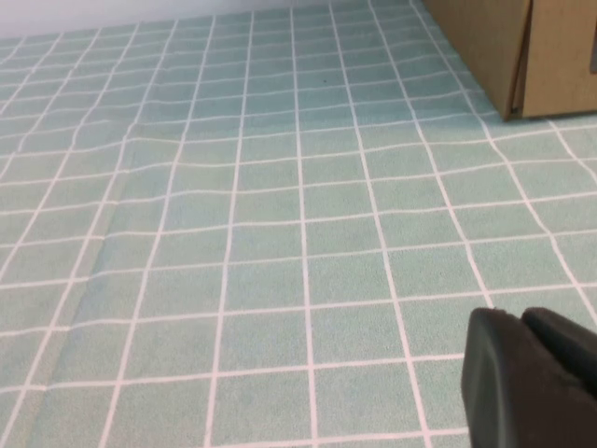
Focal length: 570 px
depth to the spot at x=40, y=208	17.3 inches
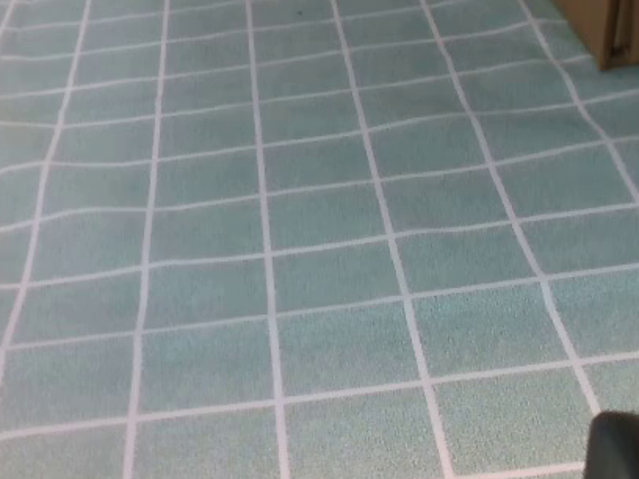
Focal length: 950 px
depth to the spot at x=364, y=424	12.2 inches
